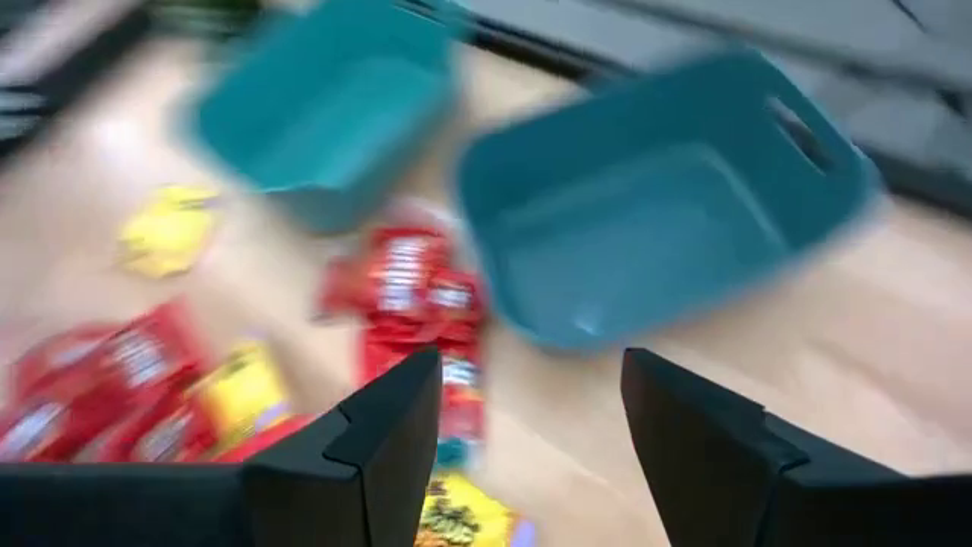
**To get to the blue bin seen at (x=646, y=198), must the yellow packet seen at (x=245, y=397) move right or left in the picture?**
right

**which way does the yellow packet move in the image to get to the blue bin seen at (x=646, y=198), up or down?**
up

